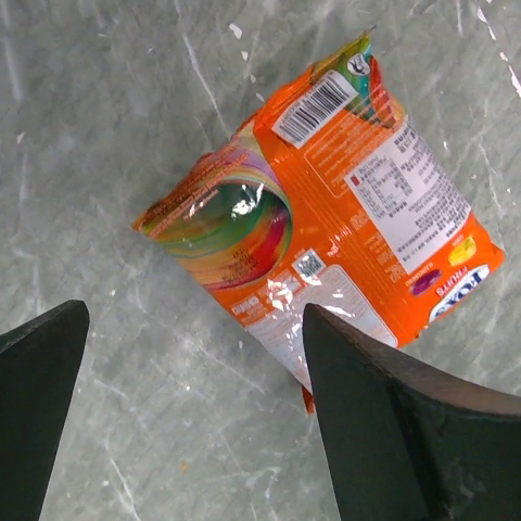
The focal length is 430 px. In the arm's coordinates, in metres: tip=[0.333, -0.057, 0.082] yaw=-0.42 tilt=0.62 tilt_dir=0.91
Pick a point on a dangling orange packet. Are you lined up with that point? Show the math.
Dangling orange packet: pixel (328, 206)
Spot straight below the gripper: (196, 273)
Offset right in the image ≈ 0.057 m
Offset up in the image ≈ 0.032 m
Image right, in the arm's axes = (cos(yaw), sin(yaw)) = (cos(-0.42), sin(-0.42)) = (0.913, -0.408)
Image up, in the arm's axes = (-sin(yaw), cos(yaw)) = (0.408, 0.913)
Move = offset right · image right + offset up · image up = 0.057 · (0.913, -0.408) + 0.032 · (0.408, 0.913) = (0.065, 0.006) m
Target = tip + move = (0.333, -0.057) + (0.065, 0.006) = (0.398, -0.051) m
Length of the move = √(0.065² + 0.006²) = 0.065 m
Lined up (within 0.02 m)? 0.065 ≥ 0.02, so no
